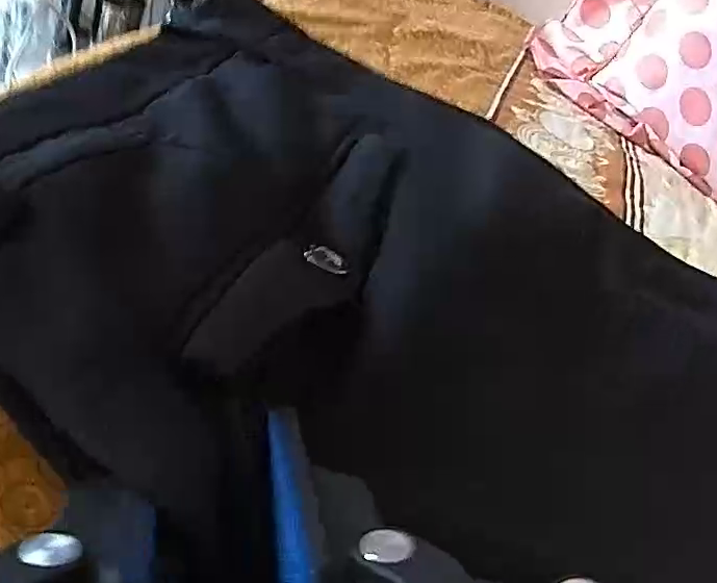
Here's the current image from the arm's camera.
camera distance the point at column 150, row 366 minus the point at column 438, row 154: -102 mm
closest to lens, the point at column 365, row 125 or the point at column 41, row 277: The point at column 41, row 277
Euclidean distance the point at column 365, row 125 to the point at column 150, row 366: 134 mm
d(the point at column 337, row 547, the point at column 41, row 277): 88 mm
